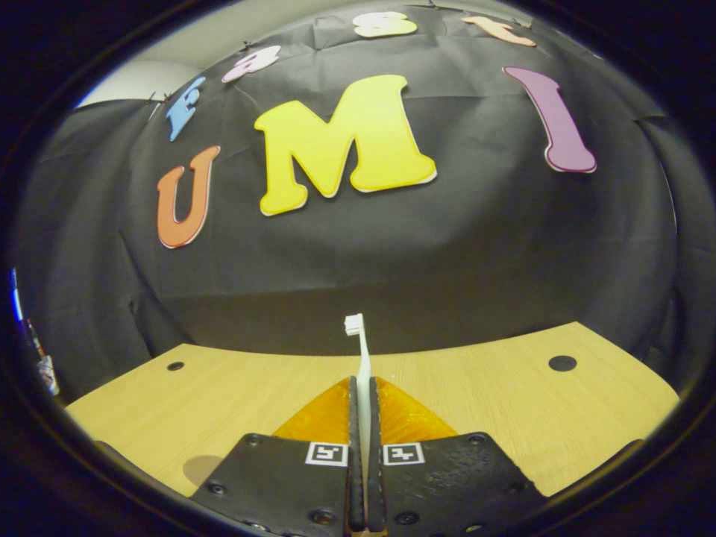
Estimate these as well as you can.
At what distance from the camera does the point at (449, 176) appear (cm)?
35.3 centimetres
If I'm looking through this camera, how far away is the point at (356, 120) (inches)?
15.2 inches
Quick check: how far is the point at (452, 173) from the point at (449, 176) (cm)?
0.8 centimetres
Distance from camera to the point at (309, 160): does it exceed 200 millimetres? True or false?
true
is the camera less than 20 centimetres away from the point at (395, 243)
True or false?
false
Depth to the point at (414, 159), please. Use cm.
36.7 centimetres
